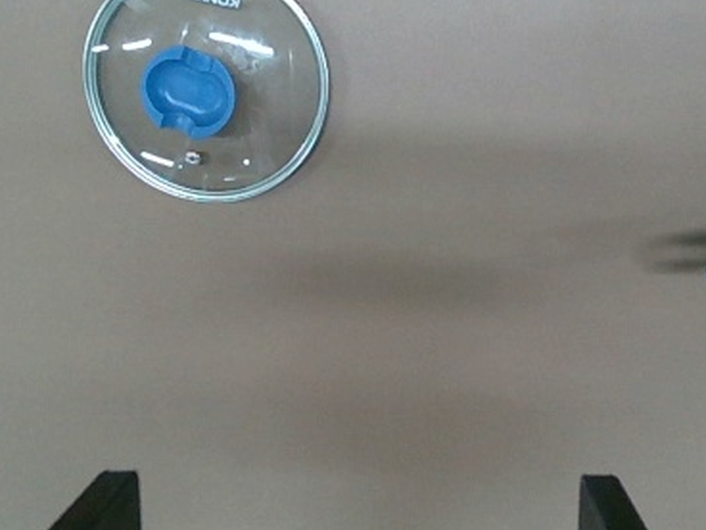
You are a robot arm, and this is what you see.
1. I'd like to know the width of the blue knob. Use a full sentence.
In reality, the blue knob is 6 cm wide.
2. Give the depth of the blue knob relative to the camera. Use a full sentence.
From the viewpoint of this photo, the blue knob is 50 cm away.
